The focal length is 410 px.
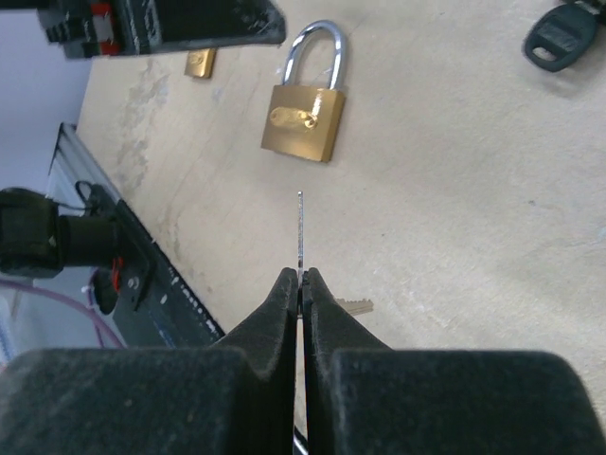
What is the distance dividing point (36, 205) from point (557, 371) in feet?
1.649

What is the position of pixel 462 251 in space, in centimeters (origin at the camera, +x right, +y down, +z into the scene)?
(9.1, 1.4, 23.3)

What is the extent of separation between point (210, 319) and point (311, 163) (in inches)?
7.17

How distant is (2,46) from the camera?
22.67 inches

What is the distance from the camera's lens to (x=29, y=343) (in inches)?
29.37

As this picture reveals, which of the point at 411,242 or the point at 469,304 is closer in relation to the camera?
the point at 469,304

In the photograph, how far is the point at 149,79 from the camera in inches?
19.53

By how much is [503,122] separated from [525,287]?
0.088 metres

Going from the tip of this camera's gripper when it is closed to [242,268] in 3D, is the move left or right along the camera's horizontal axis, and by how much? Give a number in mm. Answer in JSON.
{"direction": "left", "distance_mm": 52}

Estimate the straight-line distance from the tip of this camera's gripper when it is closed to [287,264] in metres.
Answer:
0.176

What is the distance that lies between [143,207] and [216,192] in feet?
0.481

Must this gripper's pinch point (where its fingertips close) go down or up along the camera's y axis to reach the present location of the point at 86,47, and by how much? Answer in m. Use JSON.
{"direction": "up", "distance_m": 0.098}

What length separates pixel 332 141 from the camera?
0.292 metres

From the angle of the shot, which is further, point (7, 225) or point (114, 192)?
point (114, 192)

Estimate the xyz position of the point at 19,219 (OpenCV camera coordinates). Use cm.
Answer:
(-28.9, -0.8, 41.6)

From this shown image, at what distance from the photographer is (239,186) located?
1.215 ft

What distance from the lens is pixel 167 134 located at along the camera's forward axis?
18.13 inches

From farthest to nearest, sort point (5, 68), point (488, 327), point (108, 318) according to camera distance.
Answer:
point (5, 68), point (108, 318), point (488, 327)

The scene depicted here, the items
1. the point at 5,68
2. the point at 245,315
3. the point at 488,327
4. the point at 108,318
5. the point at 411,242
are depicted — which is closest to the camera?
the point at 488,327

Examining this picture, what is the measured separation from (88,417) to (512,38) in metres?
0.256

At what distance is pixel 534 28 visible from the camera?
0.195 m

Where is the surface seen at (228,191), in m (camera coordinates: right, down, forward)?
(-0.069, -0.033, 0.380)

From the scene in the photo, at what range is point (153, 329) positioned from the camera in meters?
0.450

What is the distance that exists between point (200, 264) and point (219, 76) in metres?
0.184

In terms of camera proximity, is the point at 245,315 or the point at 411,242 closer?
the point at 411,242

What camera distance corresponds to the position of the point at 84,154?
62.1 cm

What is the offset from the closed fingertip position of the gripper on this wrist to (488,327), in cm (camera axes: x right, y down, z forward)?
(10.1, 3.7, 7.2)
